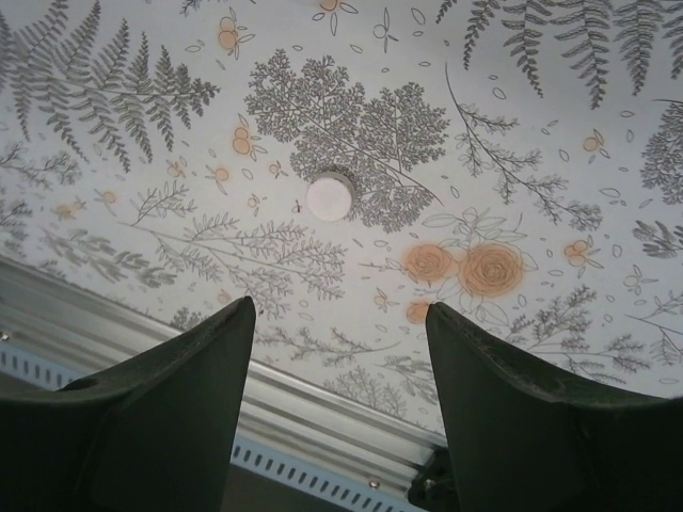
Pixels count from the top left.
jaw tips to the white cap forward along the gripper's pointing direction (centimeters)	11.1
the white cap lateral displacement from the fingertips (centimeters; use signs: + is left)	0.6
